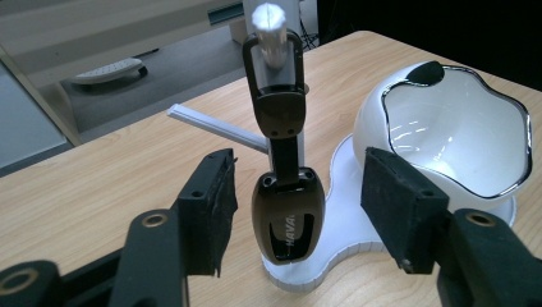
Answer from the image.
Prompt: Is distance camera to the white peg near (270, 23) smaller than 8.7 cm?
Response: Yes

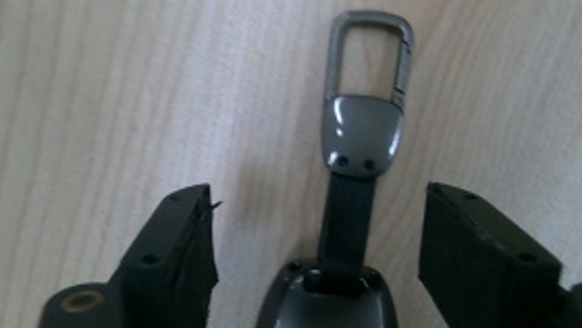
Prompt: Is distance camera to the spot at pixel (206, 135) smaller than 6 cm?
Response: No

